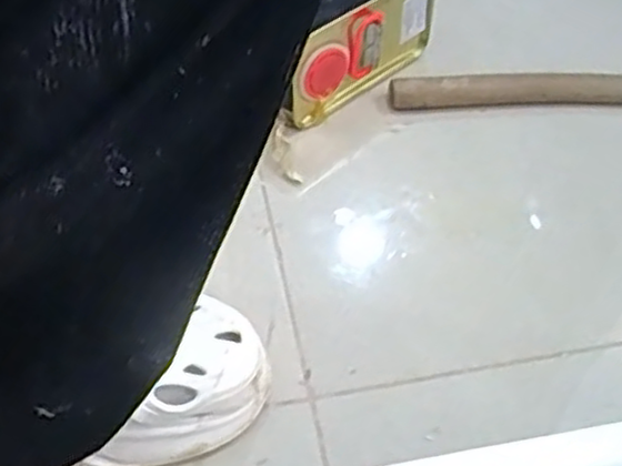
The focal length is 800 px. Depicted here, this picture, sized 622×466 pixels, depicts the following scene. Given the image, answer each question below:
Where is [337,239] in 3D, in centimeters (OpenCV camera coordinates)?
(1.9, 0.4, 58.6)

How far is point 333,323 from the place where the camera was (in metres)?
0.537

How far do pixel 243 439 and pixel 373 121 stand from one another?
0.996ft

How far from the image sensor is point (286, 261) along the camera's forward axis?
22.63 inches

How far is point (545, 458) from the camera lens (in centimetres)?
34.1

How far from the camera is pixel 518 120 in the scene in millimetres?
658

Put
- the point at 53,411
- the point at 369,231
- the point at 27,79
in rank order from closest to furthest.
the point at 27,79 → the point at 53,411 → the point at 369,231

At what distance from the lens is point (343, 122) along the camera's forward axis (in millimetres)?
674

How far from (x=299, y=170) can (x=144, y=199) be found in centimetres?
36.5

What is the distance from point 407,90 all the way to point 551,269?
20.3 centimetres

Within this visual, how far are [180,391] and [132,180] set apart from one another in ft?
0.717

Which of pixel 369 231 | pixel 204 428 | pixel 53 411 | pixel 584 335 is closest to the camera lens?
pixel 53 411

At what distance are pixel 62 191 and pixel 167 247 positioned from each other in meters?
0.050

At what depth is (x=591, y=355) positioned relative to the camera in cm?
51.8

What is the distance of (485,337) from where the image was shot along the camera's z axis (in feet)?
1.712

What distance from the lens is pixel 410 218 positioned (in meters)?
0.591

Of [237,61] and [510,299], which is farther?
[510,299]

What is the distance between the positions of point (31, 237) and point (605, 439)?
252mm

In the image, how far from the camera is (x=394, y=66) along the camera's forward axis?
71.1cm

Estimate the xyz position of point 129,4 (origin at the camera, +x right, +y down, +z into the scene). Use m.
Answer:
(-0.043, -0.055, 0.192)

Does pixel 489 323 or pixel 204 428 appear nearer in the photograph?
pixel 204 428

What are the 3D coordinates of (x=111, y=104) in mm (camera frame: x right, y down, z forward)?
(-55, -35, 221)
